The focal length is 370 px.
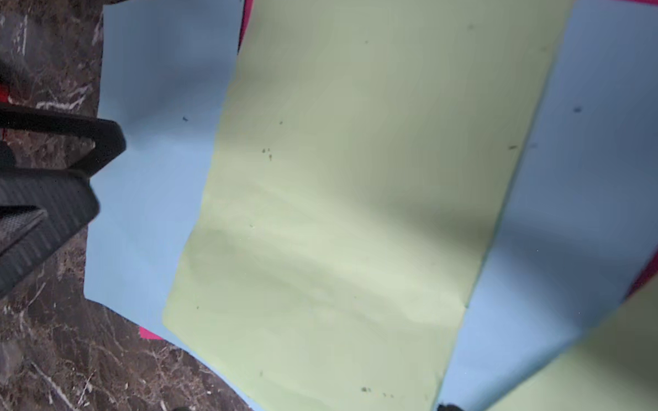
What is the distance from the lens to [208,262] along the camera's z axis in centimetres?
21.2

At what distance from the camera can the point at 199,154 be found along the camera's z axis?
0.22m

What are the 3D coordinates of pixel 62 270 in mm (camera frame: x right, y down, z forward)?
(-229, 52, 306)

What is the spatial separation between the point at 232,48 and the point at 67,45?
0.683 feet

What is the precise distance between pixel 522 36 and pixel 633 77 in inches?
1.38

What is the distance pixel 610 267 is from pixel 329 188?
104 millimetres

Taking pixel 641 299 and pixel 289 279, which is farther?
pixel 289 279

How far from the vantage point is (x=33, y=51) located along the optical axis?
35.1 centimetres

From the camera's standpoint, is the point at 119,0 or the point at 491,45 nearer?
the point at 491,45

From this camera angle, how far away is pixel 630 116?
119 millimetres

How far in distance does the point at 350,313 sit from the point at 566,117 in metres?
0.11

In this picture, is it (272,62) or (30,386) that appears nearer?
(272,62)

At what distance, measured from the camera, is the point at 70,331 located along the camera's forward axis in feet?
0.97

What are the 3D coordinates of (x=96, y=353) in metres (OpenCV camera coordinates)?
(-0.179, 0.106, 0.275)

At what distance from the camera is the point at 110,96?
27.4 centimetres

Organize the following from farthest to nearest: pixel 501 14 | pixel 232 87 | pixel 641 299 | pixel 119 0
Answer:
pixel 119 0
pixel 232 87
pixel 501 14
pixel 641 299

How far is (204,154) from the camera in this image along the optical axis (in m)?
0.22

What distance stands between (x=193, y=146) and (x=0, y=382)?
0.36 metres

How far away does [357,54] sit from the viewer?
0.17 metres

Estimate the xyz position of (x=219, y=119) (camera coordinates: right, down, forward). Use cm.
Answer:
(-6.4, -4.6, 21.2)

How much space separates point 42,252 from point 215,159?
10.6 centimetres

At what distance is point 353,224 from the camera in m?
0.17

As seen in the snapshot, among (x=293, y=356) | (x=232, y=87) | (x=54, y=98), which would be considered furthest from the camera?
(x=54, y=98)
